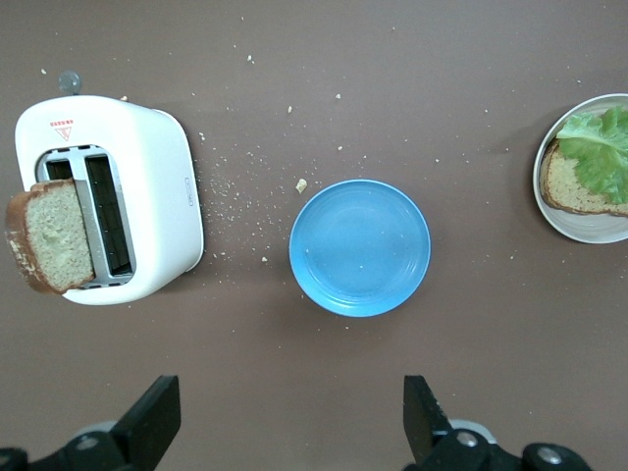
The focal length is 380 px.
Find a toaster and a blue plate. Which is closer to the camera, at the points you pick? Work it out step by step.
Toaster: pixel (125, 154), depth ≈ 38.3 cm
Blue plate: pixel (360, 245), depth ≈ 55.3 cm
Compare the depths: 38.3 < 55.3
Closer: toaster
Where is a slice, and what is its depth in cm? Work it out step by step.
Location: (46, 237)
Opposite edges: (35, 185), (58, 293)
Apparent size = √((58 − 35)² + (293 − 185)²) = 110 px
True size ≈ 10.4 cm
Depth = focal length × true size / apparent size = 380 × 10.4 / 110 = 35.9 cm
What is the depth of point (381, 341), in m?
0.584
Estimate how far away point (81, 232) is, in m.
0.398
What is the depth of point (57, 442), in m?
0.636
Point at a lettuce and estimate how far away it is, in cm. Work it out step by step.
Location: (594, 139)
Opposite edges: (592, 114), (592, 191)
Apparent size = 191 − 114 = 77 px
True size ≈ 10.1 cm
Depth = focal length × true size / apparent size = 380 × 10.1 / 77 = 49.8 cm
